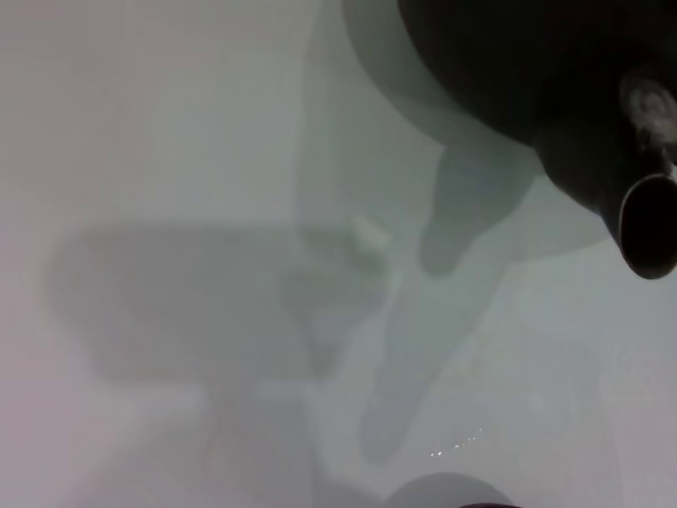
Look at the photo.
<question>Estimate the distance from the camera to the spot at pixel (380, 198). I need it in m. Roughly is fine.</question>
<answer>Around 0.21 metres.</answer>
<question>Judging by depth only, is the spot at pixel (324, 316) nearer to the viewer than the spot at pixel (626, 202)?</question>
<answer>No.</answer>
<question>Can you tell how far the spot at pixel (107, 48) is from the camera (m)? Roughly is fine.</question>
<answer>Around 0.22 metres.</answer>
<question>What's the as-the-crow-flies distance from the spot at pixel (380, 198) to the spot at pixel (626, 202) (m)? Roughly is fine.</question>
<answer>Around 0.09 metres.</answer>
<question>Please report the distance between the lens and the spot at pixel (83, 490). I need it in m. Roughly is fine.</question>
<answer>Around 0.19 metres.</answer>
